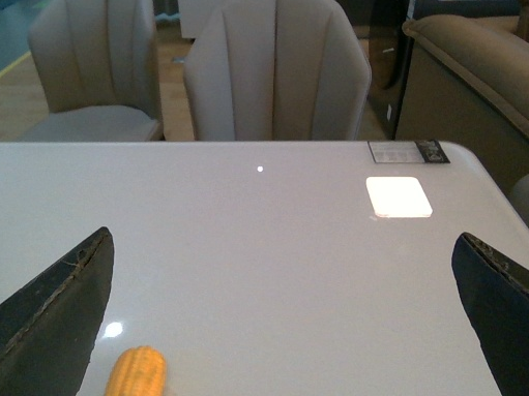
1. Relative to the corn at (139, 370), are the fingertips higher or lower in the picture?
Higher
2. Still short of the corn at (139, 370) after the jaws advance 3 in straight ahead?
Yes
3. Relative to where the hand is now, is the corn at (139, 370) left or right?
Left
